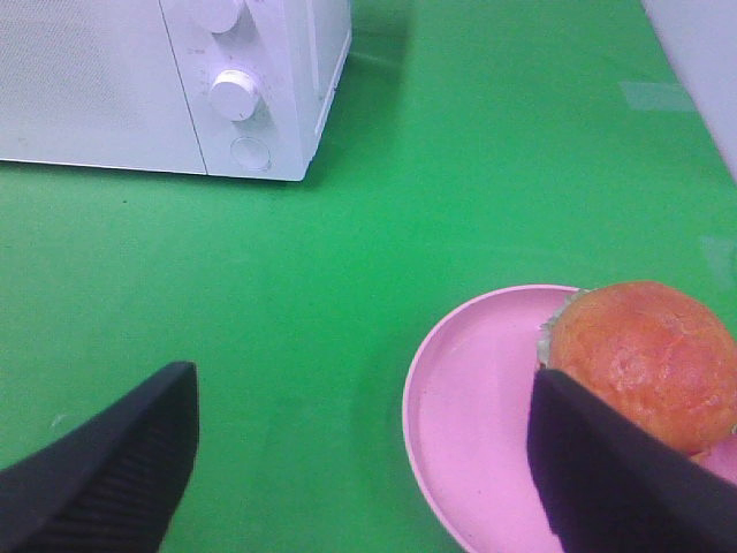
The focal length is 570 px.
* **the pink plate located at (x=472, y=425) sideways distance from gripper (cm; use signs: + is right):** 7.1
* **Gripper-view vertical move to the pink plate located at (x=472, y=425):** down
* **the burger located at (x=645, y=357) left-right relation to gripper:** right
* **forward gap from fingertips along the gripper's pointing direction to the pink plate located at (x=472, y=425) (cm):** 20.7
* **forward distance from the fingertips along the gripper's pointing direction to the burger located at (x=645, y=357) (cm):** 13.9
